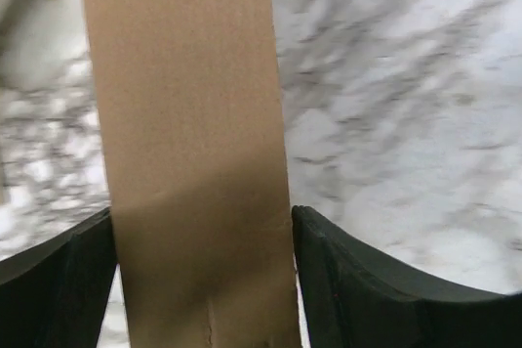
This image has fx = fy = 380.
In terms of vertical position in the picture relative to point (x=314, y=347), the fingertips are further up.
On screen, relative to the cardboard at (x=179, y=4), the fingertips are lower.
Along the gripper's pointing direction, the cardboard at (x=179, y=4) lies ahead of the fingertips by 3.6 centimeters.
